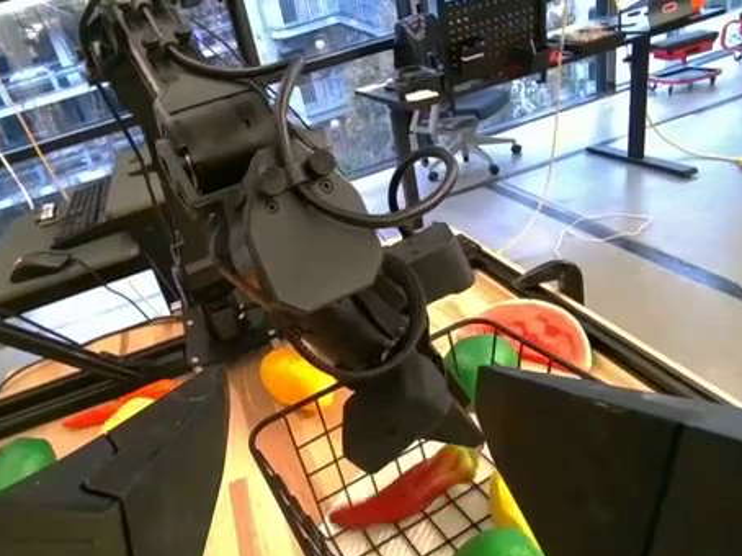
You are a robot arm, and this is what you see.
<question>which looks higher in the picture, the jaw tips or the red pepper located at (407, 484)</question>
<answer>the jaw tips</answer>
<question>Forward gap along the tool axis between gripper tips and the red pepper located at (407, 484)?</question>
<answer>10.1 inches</answer>
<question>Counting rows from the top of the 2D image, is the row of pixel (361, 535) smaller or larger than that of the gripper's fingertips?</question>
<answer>larger</answer>
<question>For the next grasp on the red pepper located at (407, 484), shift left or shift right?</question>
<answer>right</answer>
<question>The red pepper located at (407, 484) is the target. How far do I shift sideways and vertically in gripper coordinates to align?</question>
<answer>right 2.7 inches; down 9.6 inches</answer>
